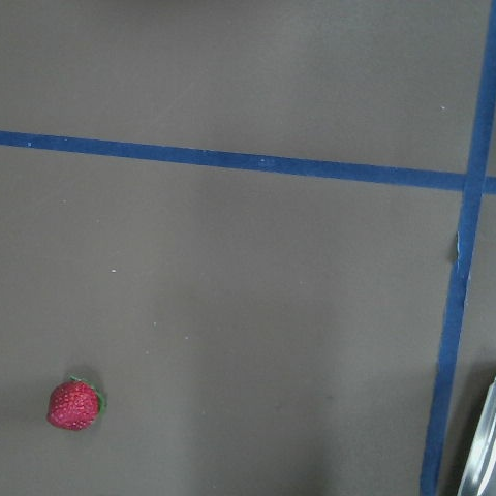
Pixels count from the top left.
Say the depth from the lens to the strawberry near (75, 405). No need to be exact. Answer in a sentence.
The photo places the strawberry near (75, 405) at a depth of 12 in.
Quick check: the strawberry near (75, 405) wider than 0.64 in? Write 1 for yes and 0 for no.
1
